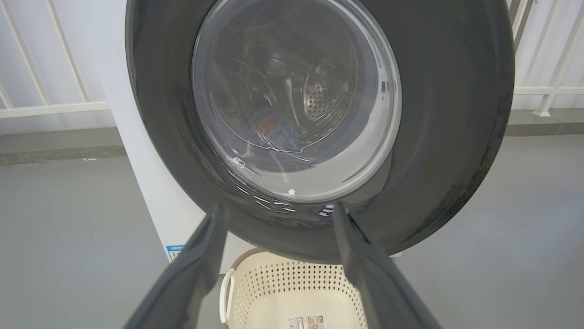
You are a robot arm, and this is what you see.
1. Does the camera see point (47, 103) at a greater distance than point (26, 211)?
yes
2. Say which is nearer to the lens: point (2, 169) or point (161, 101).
point (161, 101)
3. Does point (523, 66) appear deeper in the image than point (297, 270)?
yes
